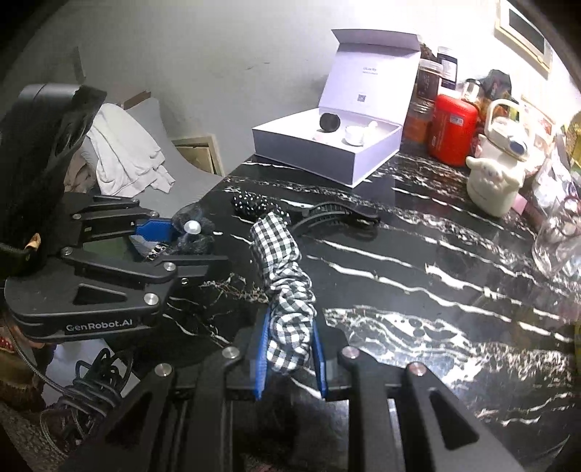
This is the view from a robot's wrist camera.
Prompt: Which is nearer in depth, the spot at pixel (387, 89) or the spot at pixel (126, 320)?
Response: the spot at pixel (126, 320)

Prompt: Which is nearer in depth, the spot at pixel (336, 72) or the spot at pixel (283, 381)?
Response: the spot at pixel (283, 381)

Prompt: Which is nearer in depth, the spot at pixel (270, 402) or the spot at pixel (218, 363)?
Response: the spot at pixel (218, 363)

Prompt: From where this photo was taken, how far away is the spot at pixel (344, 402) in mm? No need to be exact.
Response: 135 mm

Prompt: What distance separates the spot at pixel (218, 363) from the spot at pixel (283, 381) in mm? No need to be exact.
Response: 102 mm

